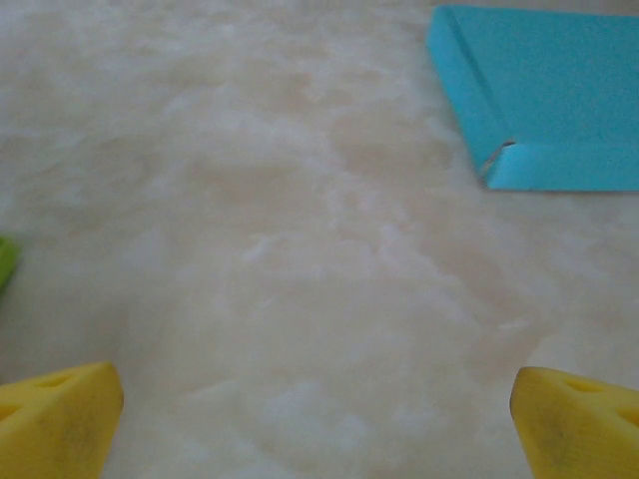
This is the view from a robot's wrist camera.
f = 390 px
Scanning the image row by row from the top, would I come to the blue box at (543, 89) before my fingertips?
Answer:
yes
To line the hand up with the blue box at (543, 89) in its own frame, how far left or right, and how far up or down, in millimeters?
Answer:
128 millimeters to the right, 54 millimeters up
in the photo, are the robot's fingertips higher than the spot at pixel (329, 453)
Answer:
yes
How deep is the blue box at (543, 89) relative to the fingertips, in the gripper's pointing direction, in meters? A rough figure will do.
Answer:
0.17 meters
